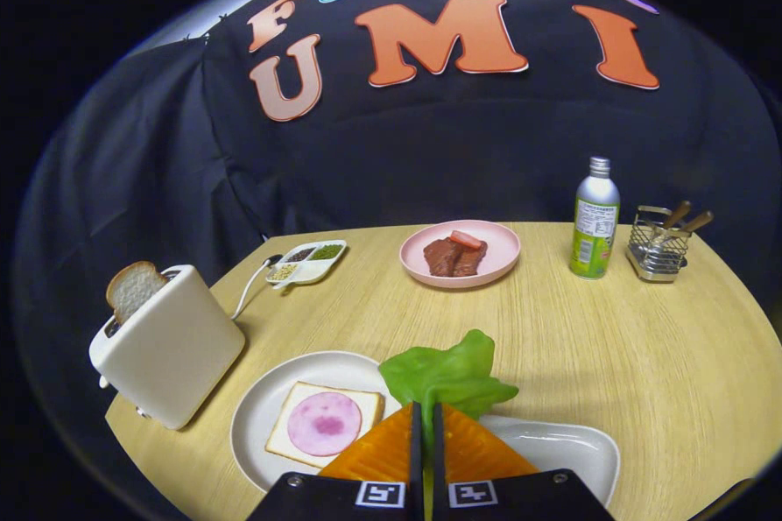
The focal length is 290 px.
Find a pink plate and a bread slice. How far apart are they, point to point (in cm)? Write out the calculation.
Pink plate: at (501, 239), depth: about 50.2 cm
Bread slice: at (369, 401), depth: about 24.9 cm
Gap across the image: about 29.2 cm
Depth gap = 50.2 - 24.9 = 25.3 cm
Distance = sqrt(gap across the image^2 + depth gap^2) = sqrt(29.2^2 + 25.3^2) = 38.6 cm
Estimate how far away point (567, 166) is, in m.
0.521
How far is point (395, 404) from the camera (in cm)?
25.7
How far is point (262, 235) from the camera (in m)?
0.962
